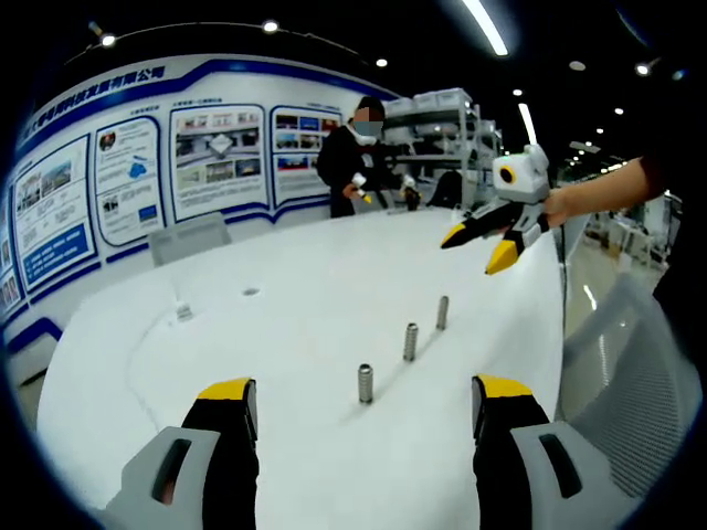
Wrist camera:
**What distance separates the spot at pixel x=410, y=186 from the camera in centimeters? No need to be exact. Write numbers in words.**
One hundred fifty-four centimetres

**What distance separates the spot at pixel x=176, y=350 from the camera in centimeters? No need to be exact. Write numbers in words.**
Thirty centimetres

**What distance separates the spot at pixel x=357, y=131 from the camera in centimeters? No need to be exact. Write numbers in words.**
One hundred thirty-eight centimetres

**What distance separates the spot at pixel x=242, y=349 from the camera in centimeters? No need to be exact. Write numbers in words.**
Thirty-two centimetres

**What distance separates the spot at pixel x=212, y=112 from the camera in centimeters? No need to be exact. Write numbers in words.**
One hundred forty-four centimetres

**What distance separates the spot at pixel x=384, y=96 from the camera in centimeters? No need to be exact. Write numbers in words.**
Two hundred eighty-one centimetres

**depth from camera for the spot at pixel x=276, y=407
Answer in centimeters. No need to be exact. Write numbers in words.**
Twenty-three centimetres

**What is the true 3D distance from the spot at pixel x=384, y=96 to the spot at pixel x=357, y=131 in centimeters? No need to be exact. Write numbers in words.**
Two hundred twenty-five centimetres

